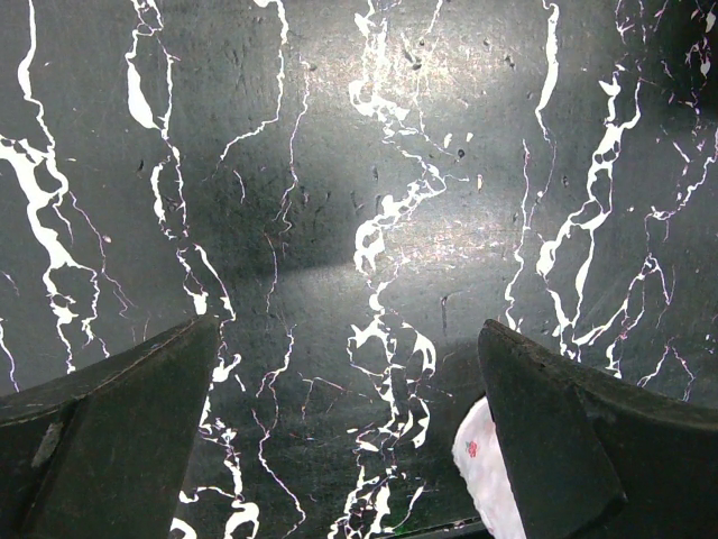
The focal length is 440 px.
The paper towel wrapper lies roughly 158 mm from the fingertips.
